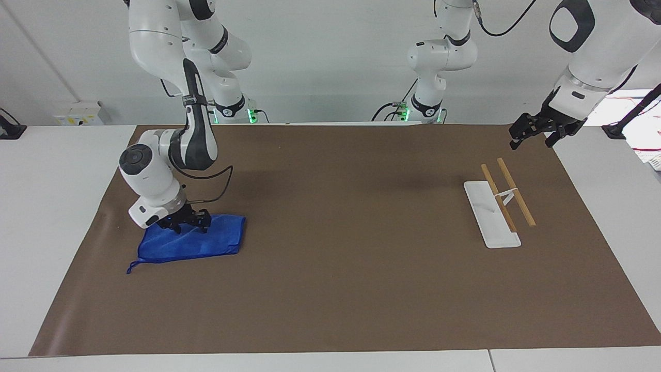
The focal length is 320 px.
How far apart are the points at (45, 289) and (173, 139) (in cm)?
57.8
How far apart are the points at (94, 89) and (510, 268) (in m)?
2.17
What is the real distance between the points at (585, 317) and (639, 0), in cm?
76.1
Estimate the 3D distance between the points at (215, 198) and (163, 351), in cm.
44.8
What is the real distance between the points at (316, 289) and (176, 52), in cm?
68.2
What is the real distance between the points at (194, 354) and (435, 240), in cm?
72.0
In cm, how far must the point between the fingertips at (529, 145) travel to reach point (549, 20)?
28.1
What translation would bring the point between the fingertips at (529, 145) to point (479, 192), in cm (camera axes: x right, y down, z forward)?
1.7, 12.1, 29.1
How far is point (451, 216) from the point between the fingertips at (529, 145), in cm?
32.5
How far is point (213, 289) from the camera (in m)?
0.86
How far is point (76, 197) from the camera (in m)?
1.03
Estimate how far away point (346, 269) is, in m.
0.91
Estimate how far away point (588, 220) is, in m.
1.02
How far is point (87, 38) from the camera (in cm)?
155.1
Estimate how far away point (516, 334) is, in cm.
81.3
